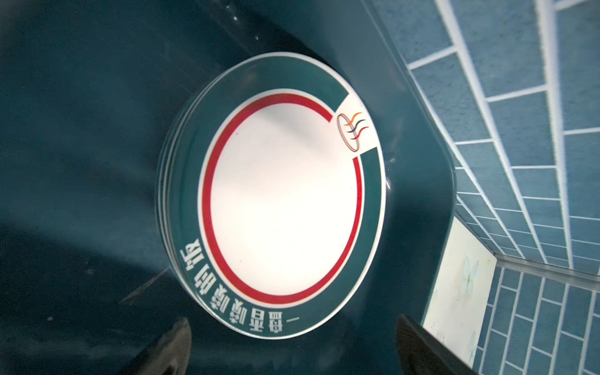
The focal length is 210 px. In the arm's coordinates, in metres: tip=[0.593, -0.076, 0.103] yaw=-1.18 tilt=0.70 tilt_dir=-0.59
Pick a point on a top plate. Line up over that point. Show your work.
Top plate: pixel (282, 208)
Spot straight below the gripper: (243, 282)
Offset right in the image ~ 0.034 m
Offset up in the image ~ 0.042 m
Image right, in the arm's axes = (cos(yaw), sin(yaw)) = (cos(-1.18), sin(-1.18)) = (0.381, -0.925)
Image up, in the arm's axes = (-sin(yaw), cos(yaw)) = (0.925, 0.381)
Move = offset right * image right + offset up * image up = 0.034 * (0.381, -0.925) + 0.042 * (0.925, 0.381) = (0.052, -0.015) m
Target = tip + move = (0.593, -0.076) + (0.052, -0.015) = (0.645, -0.091) m
Distance to move = sqrt(0.052**2 + (-0.015)**2) = 0.054 m
Already lined up (within 0.02 m)? 0.054 >= 0.02, so no
